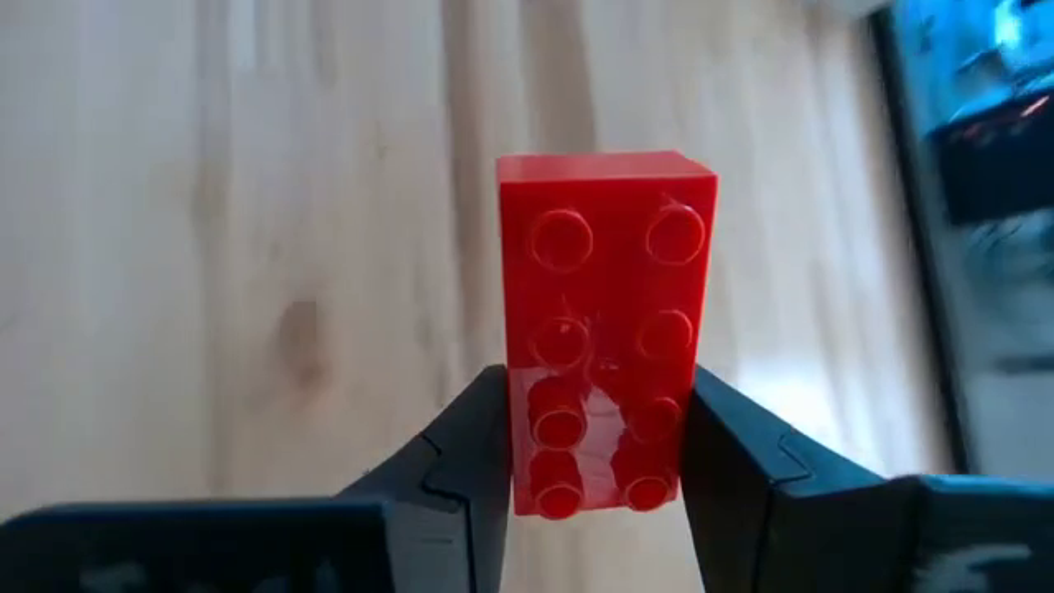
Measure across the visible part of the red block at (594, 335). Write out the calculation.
Physical size ≈ 3.0 cm
Opposite edges: (508, 337), (698, 333)
Size in pixels = √((698 - 508)² + (337 - 333)²) = 190 px
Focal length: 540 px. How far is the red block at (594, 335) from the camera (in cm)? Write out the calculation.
Distance from the camera = focal length × physical size / size in pixels = 540 × 3.0 / 190 = 8.5 cm
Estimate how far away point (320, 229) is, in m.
0.207
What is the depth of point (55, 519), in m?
0.036
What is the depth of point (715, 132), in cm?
34.0
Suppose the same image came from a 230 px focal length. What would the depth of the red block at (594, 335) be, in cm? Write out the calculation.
Distance from the camera = focal length × physical size / size in pixels = 230 × 3.0 / 190 = 3.6 cm
